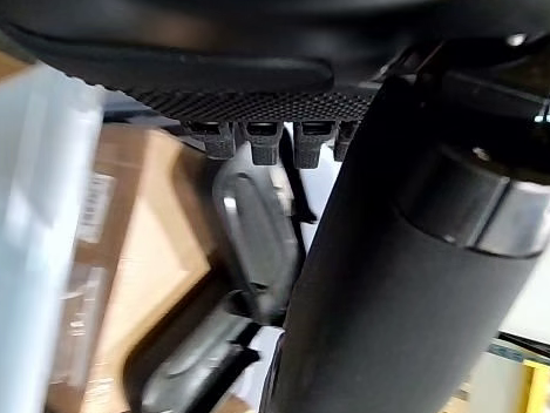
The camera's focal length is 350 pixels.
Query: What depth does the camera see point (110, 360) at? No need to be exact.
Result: about 39 centimetres
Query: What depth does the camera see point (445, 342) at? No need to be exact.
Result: about 7 centimetres
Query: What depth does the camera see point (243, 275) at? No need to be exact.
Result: about 45 centimetres
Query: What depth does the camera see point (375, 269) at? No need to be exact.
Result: about 6 centimetres
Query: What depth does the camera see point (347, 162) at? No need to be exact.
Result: about 7 centimetres
